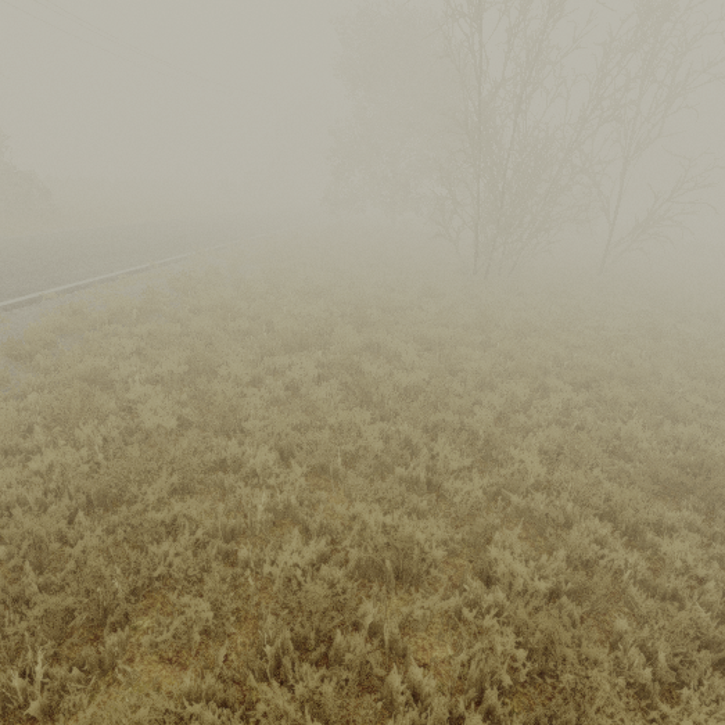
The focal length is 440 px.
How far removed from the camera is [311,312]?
1207 centimetres

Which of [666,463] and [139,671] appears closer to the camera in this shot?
[139,671]

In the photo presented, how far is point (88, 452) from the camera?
5232 millimetres

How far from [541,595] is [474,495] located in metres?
1.21

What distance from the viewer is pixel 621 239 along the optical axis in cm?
2118

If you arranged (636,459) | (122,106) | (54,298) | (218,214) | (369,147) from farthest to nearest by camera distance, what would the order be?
(122,106)
(218,214)
(369,147)
(54,298)
(636,459)

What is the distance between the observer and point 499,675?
3.61 m

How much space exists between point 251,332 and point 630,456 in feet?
26.4

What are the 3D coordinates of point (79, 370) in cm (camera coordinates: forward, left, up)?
(721, 465, -13)

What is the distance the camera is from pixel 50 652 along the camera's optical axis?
134 inches

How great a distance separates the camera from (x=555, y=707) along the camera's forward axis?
11.4 ft

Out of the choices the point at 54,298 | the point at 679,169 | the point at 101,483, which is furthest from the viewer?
the point at 679,169

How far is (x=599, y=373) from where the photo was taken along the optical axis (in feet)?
30.6

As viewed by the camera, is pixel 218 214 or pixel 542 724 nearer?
pixel 542 724

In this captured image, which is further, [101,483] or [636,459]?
[636,459]

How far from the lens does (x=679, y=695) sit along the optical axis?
3722mm

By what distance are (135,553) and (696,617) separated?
210 inches

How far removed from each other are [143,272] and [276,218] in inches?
803

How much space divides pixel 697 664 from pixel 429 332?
8.07m

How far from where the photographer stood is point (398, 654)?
13.0 ft

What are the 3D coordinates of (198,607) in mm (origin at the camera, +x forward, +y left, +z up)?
(3654, 1345, -2010)

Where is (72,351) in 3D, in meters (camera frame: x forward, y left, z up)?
(8.21, 5.43, 0.22)
